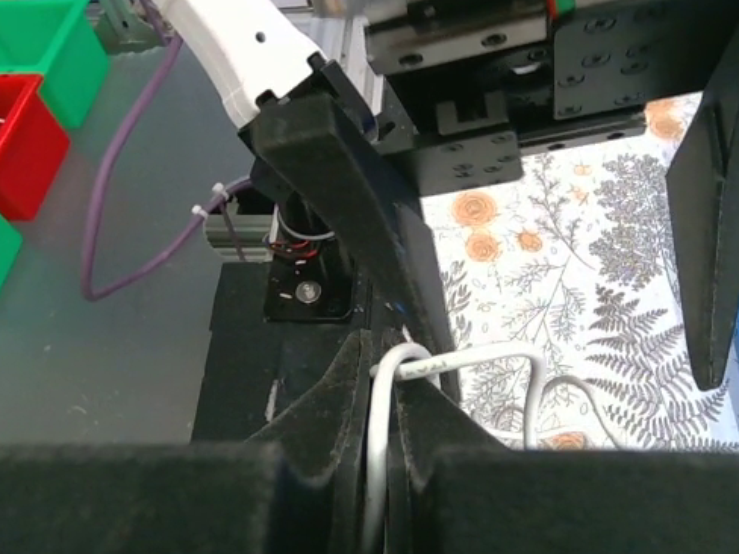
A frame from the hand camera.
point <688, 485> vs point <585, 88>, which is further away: Point <585, 88>.
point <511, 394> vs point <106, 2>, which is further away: Point <106, 2>.
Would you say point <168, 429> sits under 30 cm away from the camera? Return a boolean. False
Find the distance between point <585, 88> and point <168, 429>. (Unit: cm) 37.6 cm.
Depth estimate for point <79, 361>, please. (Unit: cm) 46.6 cm.
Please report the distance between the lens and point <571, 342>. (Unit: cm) 43.3 cm.
